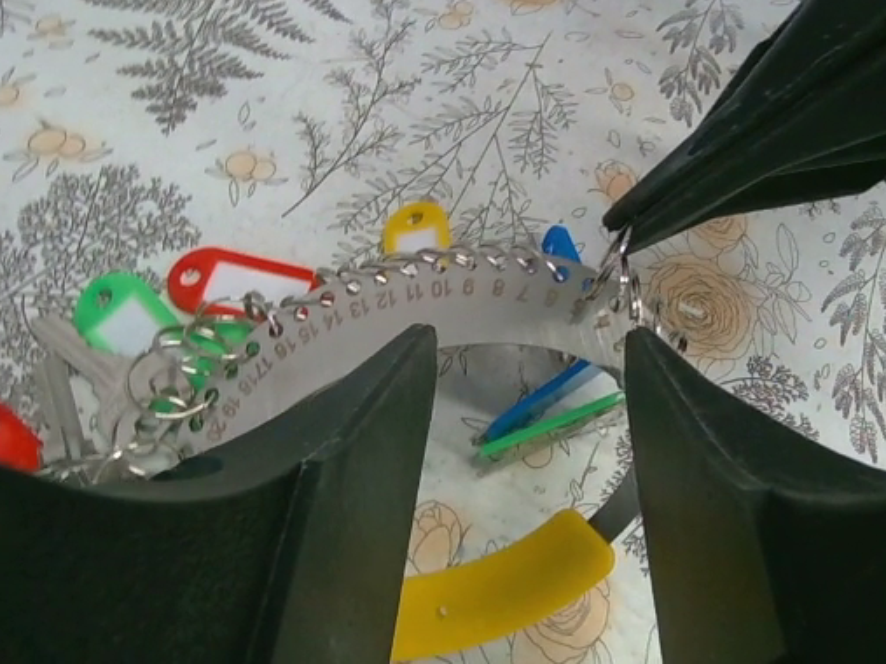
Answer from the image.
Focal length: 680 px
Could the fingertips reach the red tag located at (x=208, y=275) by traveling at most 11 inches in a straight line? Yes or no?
Yes.
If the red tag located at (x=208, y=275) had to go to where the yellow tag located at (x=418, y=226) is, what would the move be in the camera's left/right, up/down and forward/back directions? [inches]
Right: 2.4 inches, up: 0.6 inches, forward: 0.6 inches.
